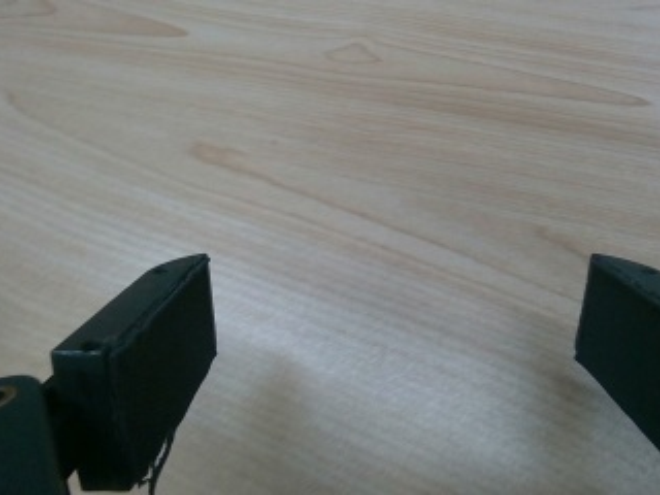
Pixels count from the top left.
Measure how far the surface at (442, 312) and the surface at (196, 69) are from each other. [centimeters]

13.4 centimeters.

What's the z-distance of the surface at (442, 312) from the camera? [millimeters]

119 millimeters.

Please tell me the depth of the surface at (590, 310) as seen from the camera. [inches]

3.3 inches.

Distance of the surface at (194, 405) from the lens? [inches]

4.7 inches.

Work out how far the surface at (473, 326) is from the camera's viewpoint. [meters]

0.116 meters.

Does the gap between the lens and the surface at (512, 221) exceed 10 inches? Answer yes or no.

No.

